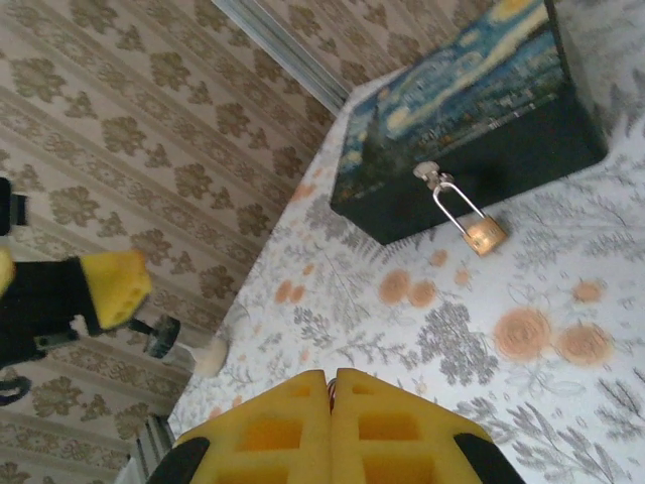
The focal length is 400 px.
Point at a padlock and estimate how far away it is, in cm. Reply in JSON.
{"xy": [485, 236], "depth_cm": 33.8}
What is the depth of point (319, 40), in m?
0.745
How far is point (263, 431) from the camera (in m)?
0.072
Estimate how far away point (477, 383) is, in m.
0.296
